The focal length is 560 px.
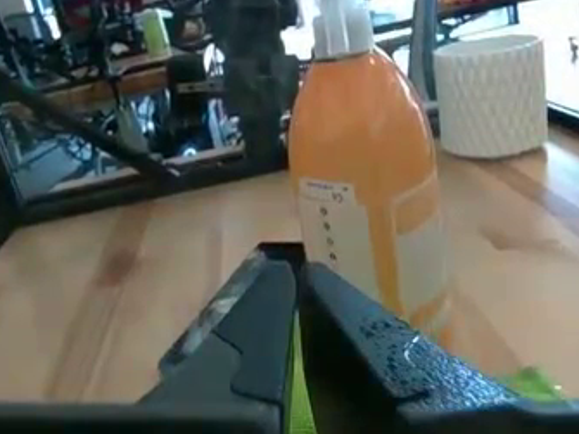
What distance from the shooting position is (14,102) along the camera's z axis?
72.9cm

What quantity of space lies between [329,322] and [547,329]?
339mm

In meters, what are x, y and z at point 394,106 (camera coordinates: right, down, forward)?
(0.056, -0.059, 0.302)

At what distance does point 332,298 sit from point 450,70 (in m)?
0.611

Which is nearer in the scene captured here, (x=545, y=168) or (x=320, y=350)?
(x=320, y=350)

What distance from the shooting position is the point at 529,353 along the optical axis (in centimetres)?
35.7

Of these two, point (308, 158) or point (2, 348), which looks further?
point (2, 348)

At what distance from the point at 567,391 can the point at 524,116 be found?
1.269ft

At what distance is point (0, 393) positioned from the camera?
414 millimetres

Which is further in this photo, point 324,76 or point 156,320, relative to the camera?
point 156,320

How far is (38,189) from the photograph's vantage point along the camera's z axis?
2.578ft

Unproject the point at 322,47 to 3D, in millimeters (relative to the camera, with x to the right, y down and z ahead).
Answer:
(17, -91, 300)

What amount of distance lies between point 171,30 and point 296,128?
2472mm

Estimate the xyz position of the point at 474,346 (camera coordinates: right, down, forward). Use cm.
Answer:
(11.8, 8.3, 37.2)

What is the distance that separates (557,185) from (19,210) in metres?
0.659

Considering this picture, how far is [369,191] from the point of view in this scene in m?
0.306

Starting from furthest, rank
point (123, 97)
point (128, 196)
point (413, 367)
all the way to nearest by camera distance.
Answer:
point (123, 97), point (128, 196), point (413, 367)

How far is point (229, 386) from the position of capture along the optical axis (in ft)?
0.202

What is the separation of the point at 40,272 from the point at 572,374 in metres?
0.513

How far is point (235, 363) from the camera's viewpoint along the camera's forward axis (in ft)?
0.220

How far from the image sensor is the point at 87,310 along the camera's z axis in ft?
1.663

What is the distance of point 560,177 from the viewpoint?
580 mm

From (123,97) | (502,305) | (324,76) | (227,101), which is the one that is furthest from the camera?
(123,97)
